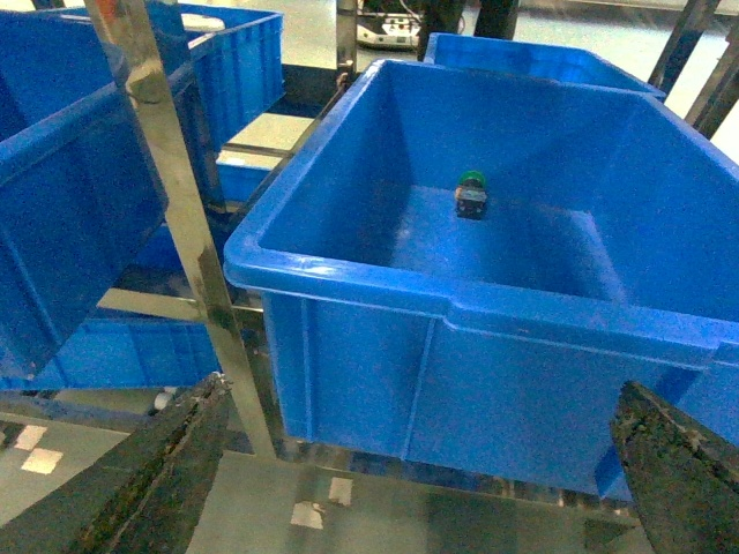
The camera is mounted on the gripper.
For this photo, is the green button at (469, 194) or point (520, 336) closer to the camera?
point (520, 336)
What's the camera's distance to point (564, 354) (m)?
about 0.234 meters
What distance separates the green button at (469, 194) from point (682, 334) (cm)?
about 43.7 centimeters
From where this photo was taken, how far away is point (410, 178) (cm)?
about 68.5 centimeters
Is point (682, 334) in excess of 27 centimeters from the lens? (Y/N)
N
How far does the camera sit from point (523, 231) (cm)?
about 62.0 centimeters
